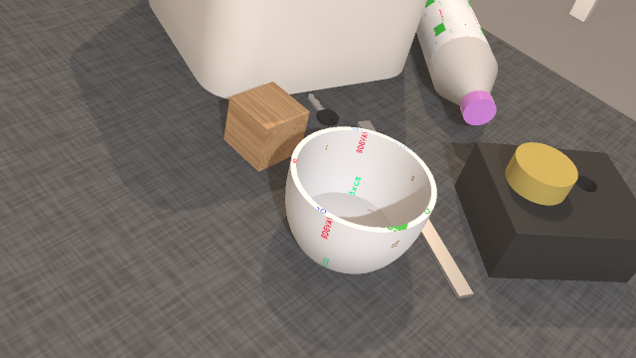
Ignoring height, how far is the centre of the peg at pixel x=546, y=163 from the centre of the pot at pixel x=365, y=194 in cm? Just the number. 14.2
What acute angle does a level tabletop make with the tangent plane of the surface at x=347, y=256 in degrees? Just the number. 81
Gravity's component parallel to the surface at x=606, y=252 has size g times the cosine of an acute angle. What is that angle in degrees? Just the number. 0
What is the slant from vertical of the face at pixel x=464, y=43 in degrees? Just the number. 72
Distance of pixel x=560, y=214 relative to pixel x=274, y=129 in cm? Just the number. 22.0
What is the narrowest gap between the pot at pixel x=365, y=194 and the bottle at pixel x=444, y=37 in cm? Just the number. 12.3
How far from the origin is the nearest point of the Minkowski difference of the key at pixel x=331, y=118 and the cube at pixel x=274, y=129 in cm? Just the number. 4.4
